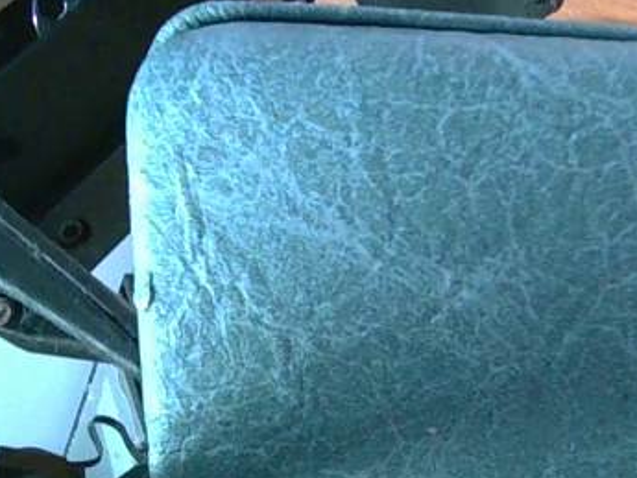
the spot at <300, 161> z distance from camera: 7 centimetres.
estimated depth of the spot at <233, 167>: 7 centimetres.
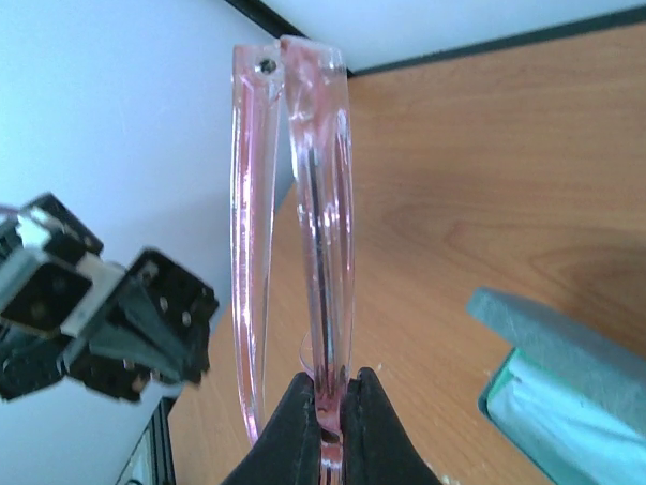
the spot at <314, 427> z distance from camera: 7 centimetres.
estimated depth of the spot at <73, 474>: 81 centimetres.
